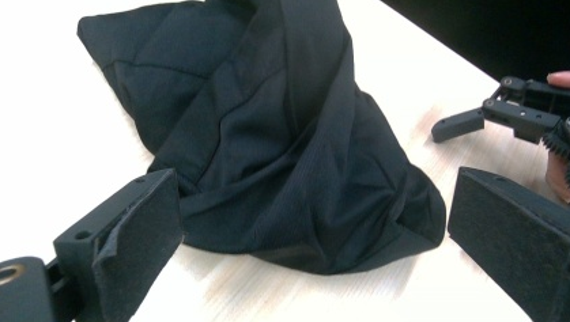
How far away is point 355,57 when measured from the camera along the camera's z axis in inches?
11.71

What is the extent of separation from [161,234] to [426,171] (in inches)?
8.92

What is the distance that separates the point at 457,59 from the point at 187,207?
353 millimetres

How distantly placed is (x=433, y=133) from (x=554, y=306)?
0.214 metres

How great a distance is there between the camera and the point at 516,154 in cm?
28.5

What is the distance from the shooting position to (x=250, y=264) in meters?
0.179

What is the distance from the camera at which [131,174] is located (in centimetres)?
18.8

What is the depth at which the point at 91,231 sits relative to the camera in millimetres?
59

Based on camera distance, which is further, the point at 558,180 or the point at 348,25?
the point at 348,25

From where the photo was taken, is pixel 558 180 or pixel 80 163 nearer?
pixel 80 163

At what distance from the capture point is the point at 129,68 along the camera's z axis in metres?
0.175

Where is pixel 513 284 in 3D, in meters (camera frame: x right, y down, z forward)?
(0.057, 0.031, 0.072)

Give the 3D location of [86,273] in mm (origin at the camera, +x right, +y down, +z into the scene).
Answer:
(-39, 22, 57)

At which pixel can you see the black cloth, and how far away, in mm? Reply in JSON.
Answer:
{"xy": [283, 133], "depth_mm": 138}

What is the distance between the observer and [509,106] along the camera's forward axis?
227mm

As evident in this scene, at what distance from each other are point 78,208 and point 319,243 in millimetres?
140

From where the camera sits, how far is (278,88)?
132 mm

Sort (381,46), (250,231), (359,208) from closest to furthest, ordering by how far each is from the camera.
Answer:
(250,231)
(359,208)
(381,46)
